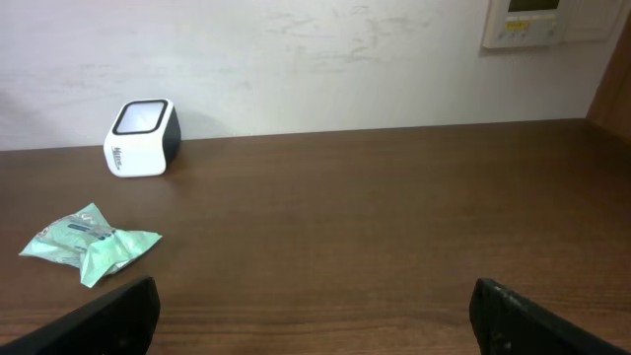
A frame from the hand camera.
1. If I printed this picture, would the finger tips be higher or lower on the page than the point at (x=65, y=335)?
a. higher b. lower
a
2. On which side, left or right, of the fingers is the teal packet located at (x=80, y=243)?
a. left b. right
a
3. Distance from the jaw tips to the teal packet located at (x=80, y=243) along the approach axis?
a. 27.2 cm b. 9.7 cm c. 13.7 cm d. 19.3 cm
d
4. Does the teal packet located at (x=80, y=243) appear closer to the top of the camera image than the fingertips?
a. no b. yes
b
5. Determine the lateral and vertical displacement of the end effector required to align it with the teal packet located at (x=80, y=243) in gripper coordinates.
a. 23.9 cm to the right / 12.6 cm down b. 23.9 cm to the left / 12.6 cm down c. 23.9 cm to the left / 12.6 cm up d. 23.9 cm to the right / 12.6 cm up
b
